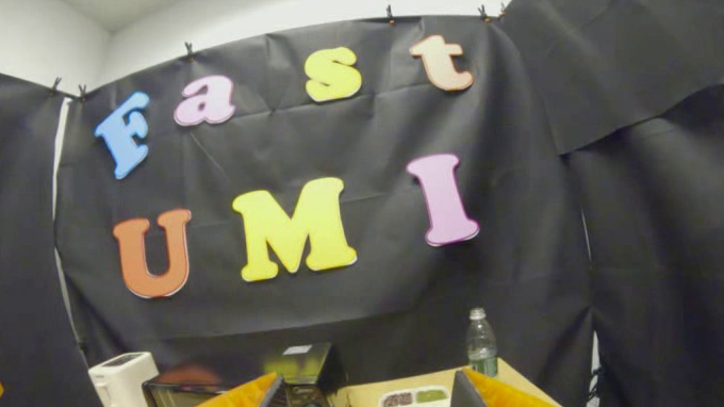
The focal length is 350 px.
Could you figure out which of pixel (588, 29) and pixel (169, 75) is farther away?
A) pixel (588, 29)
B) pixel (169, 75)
B) pixel (169, 75)
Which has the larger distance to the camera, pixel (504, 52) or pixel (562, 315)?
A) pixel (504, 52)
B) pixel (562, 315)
A) pixel (504, 52)
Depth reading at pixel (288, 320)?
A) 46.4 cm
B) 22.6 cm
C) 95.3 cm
C) 95.3 cm
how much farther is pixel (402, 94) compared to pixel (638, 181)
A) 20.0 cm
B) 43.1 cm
B) 43.1 cm
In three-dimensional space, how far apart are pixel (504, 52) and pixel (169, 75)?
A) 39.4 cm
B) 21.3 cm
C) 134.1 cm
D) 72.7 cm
C) 134.1 cm
